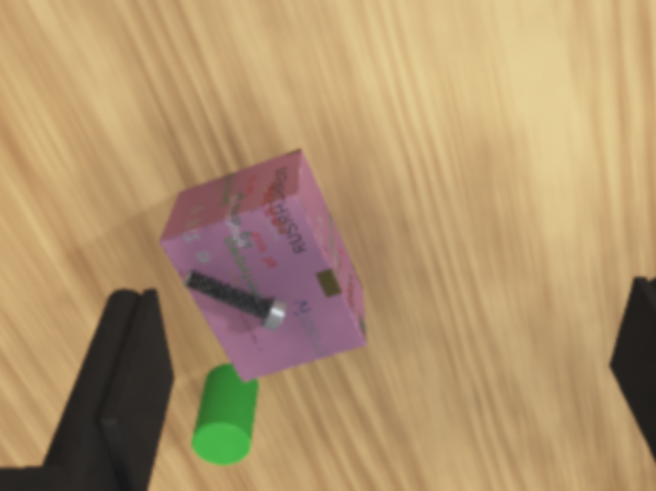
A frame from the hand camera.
How much distance separates the camera from the bolt at (238, 298) in cm?
=> 25.9 cm
Work out how far the spot at (3, 22) is from the box at (268, 258). Give it in cm.
=> 13.0 cm
Along the optical axis, what's the offset from the box at (268, 258) to the cylinder at (226, 417) in cm?
=> 5.0 cm
depth from camera for the spot at (194, 202)
Give it in cm.
=> 27.5 cm
dist the bolt at (238, 298) to the cylinder at (226, 417) in cm?
=> 7.7 cm
